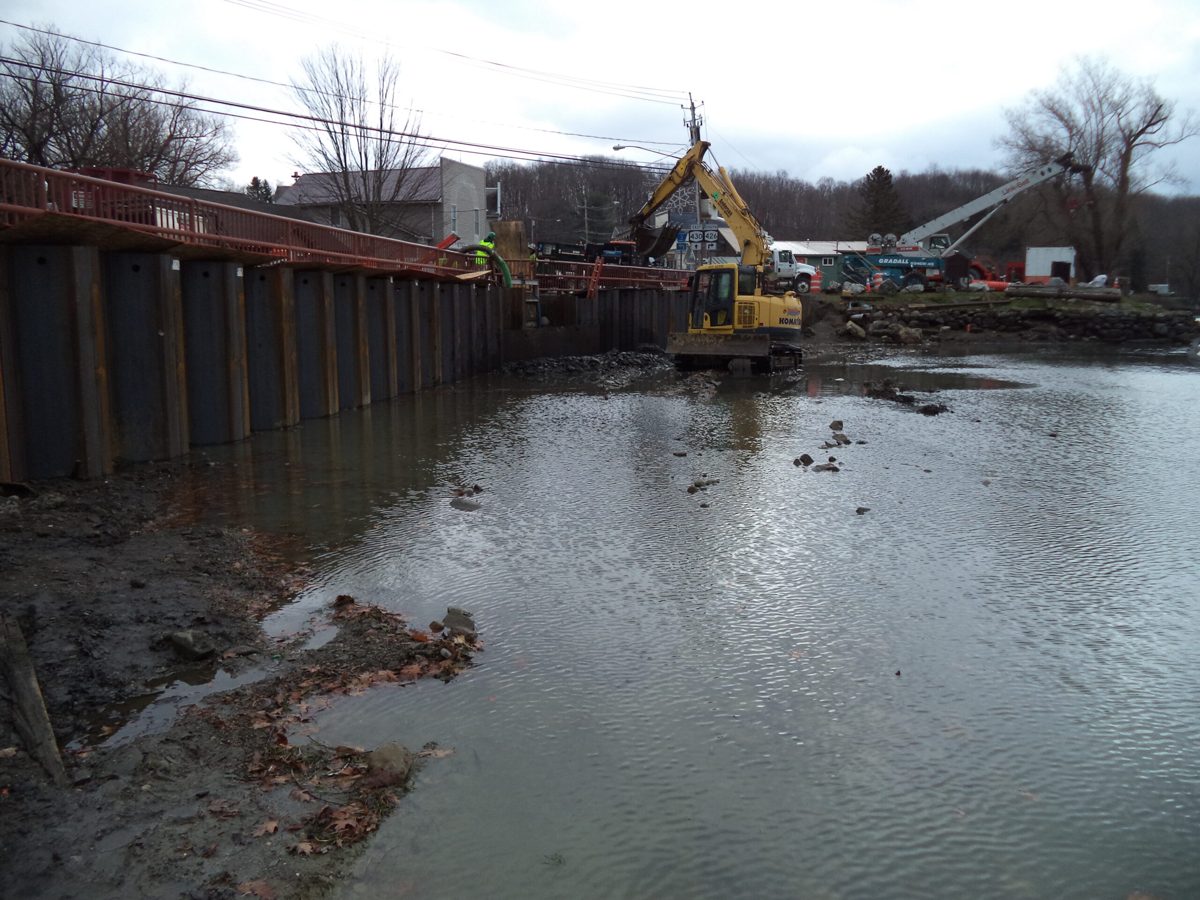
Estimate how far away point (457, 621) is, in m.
5.859
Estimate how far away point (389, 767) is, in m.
4.105
